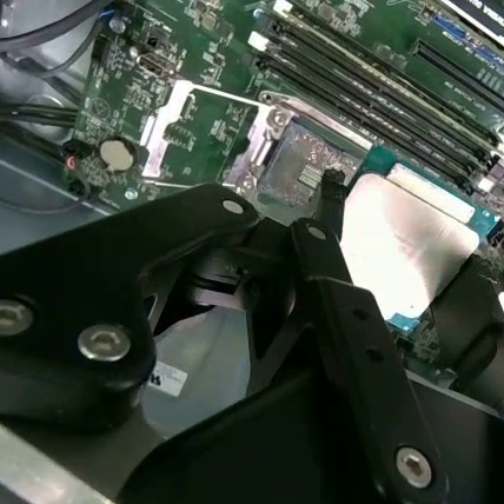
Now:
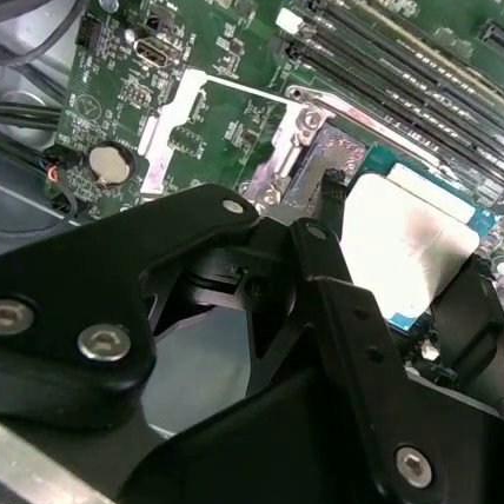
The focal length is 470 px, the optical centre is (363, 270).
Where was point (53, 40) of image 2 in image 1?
[76, 57]
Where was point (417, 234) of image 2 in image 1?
moved
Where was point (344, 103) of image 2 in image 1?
[305, 104]
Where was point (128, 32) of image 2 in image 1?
[132, 49]
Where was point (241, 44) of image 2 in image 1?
[223, 57]
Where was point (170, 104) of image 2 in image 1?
[165, 105]
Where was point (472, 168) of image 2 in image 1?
[413, 158]
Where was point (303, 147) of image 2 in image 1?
[274, 141]
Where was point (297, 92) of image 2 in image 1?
[268, 96]
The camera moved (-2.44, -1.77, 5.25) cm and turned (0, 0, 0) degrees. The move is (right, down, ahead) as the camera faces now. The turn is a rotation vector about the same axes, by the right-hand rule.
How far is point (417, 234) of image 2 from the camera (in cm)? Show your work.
Match in image 1: it moved, so can't triangulate
Depth ≈ 14.2 cm
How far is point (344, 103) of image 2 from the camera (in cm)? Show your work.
Match in image 1: (305, 104)
Lens distortion: small
Corrected for the turn = (305, 104) rotated by (0, 0, 0) degrees = (305, 104)
Parallax in x = 305 - 344 = -39 px
Pixels from centre = 305 - 363 = -58 px
Depth = (focal length * move right - pixels from centre * move ahead) / parallax = (470 * (-2.44) - (-58) * 5.25) / (-39) = (-1146.8 - (-304.5)) / (-39) = -842.3 / (-39) = 21.6 cm
